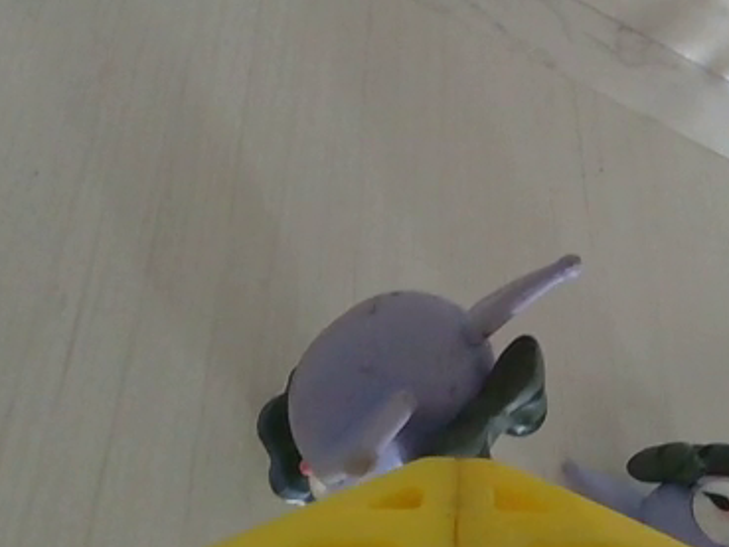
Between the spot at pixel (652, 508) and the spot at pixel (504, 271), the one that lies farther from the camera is the spot at pixel (504, 271).
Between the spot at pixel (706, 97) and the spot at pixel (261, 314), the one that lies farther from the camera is the spot at pixel (706, 97).
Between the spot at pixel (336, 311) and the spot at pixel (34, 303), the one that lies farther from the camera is the spot at pixel (336, 311).
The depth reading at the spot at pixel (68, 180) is 0.159m.
